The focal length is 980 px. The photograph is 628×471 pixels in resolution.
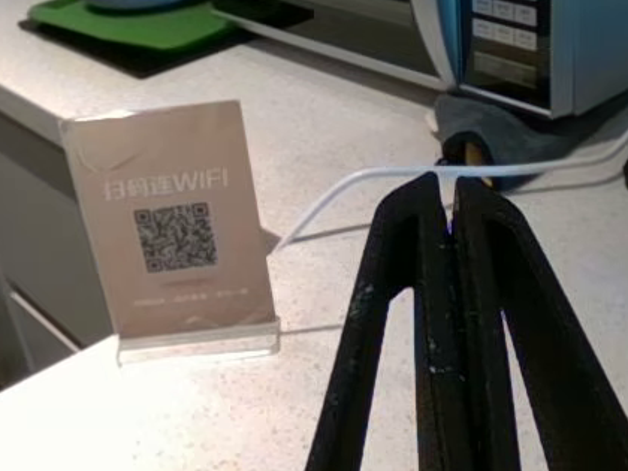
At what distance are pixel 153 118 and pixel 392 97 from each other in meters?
0.406

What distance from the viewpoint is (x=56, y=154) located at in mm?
1094

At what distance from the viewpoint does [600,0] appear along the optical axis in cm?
74.8

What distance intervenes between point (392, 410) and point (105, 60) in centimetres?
68.4

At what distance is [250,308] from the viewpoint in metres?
0.608

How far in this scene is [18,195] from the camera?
1.271 meters

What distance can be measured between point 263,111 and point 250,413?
0.424 m

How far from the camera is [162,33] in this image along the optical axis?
108.6 cm

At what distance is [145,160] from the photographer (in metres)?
0.559

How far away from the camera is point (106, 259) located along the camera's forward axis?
590mm

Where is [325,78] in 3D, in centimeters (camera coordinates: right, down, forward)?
(1.2, -15.6, 97.6)

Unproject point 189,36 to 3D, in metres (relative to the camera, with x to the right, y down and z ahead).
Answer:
(-0.134, -0.214, 1.065)

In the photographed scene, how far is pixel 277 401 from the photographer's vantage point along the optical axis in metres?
0.562

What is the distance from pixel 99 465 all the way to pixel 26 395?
0.087m

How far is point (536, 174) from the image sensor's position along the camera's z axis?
29.43 inches

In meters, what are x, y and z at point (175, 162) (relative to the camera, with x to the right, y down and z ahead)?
(-0.078, -0.041, 0.561)
